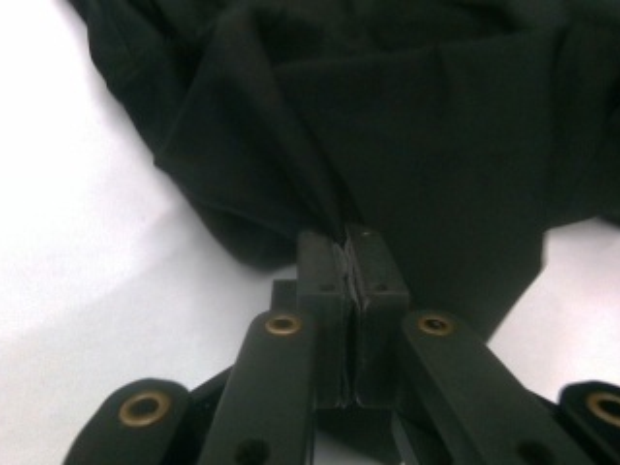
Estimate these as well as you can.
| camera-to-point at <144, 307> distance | 0.12 m |
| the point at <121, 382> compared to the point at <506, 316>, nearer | the point at <121, 382> |
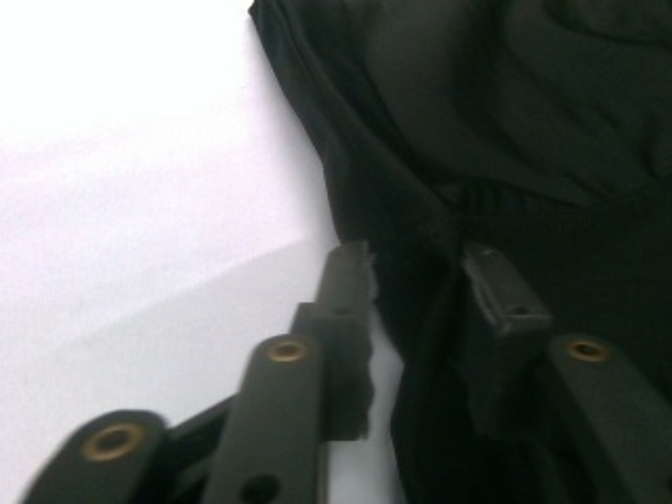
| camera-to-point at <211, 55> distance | 0.16 m |
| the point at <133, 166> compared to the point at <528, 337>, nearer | the point at <528, 337> |
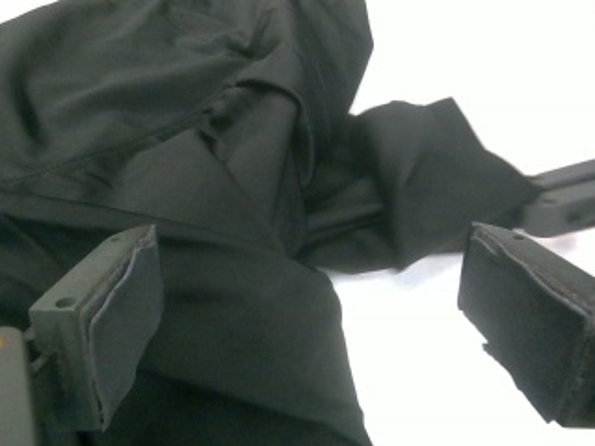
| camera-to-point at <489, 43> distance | 0.33 m |
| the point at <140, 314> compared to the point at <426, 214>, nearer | the point at <140, 314> |
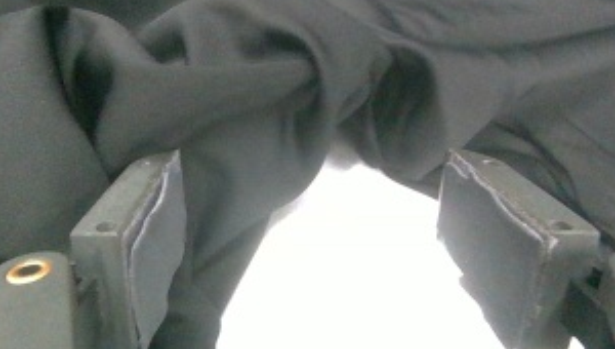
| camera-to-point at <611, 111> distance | 0.19 m |
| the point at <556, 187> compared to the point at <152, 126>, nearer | the point at <152, 126> |
